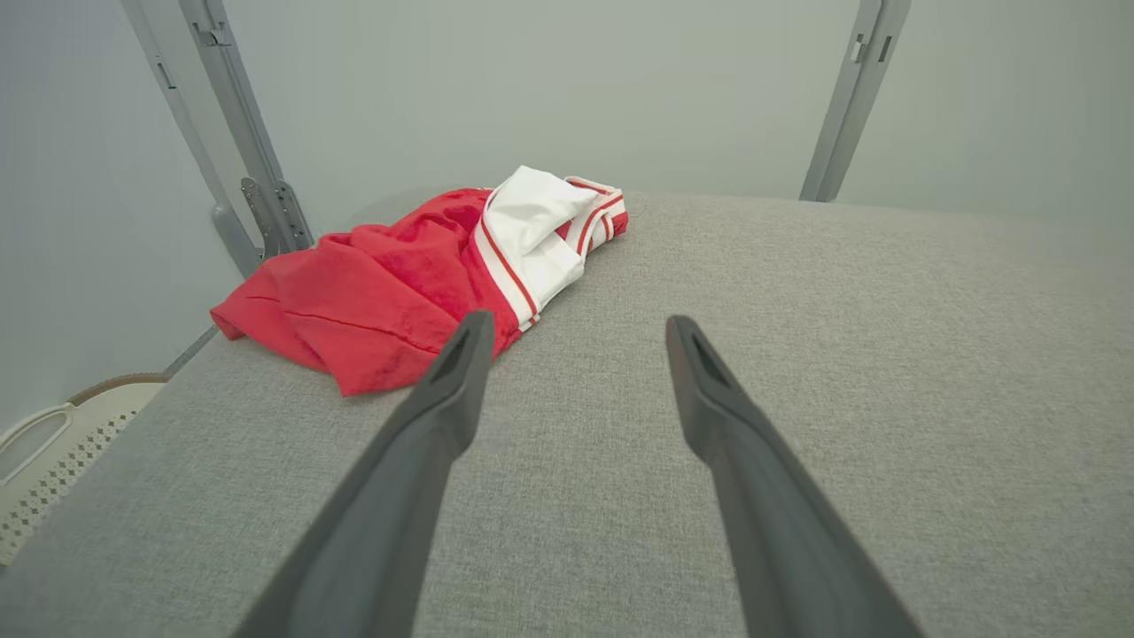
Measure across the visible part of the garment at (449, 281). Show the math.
Actual size ≈ 25.8 cm
Edge pixels: (266, 346), (627, 219)
Size in the image = sqrt((627 - 266)^2 + (346 - 219)^2) = 383 px
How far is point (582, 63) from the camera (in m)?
0.578
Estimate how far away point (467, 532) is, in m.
0.179
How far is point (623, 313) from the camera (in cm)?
27.8
